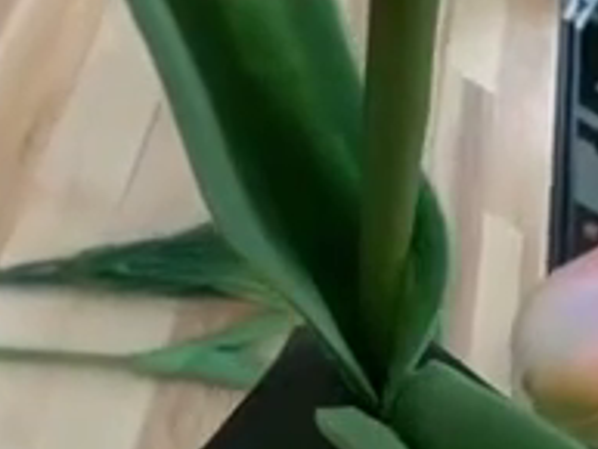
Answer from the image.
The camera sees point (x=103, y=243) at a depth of 0.49 m.
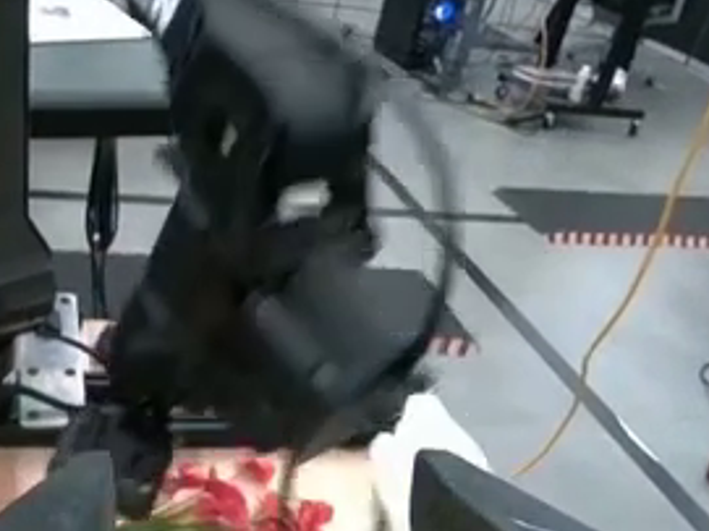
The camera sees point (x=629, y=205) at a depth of 4.27 m.
